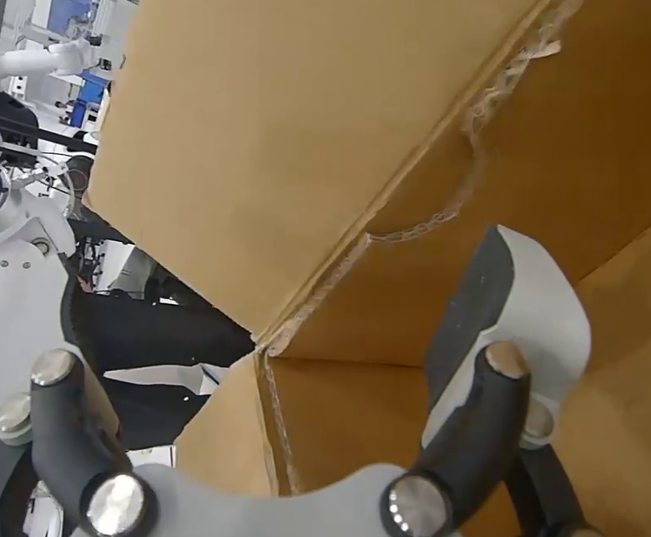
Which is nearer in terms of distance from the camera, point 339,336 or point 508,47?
point 508,47

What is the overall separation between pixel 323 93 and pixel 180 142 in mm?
78

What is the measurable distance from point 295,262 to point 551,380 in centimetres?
12.7

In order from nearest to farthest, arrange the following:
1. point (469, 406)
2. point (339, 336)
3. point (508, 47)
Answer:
1. point (469, 406)
2. point (508, 47)
3. point (339, 336)

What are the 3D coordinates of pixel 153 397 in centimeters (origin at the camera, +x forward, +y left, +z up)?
(93.0, 39.2, -29.3)

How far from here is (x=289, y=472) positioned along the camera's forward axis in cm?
18.1

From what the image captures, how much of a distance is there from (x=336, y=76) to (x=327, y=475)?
169 mm

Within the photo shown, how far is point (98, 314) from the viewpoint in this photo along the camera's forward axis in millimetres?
920

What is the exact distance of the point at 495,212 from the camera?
0.600ft

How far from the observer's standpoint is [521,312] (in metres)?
0.086

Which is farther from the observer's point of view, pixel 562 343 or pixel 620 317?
pixel 620 317

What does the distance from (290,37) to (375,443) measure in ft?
0.642

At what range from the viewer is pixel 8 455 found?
0.077m

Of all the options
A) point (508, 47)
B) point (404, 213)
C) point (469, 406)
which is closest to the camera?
point (469, 406)

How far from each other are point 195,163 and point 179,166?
1.0 centimetres

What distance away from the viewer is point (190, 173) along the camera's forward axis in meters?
0.195

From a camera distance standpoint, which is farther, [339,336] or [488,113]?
[339,336]

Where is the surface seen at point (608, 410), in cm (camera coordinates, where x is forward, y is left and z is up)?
(22.7, -14.4, -7.3)

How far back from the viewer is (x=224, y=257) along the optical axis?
0.210 meters

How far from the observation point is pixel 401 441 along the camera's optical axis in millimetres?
233

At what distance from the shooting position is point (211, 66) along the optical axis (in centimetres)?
16.7

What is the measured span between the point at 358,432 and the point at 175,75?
196 mm

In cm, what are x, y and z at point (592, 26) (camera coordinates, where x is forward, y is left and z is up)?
(12.4, -8.7, 7.7)
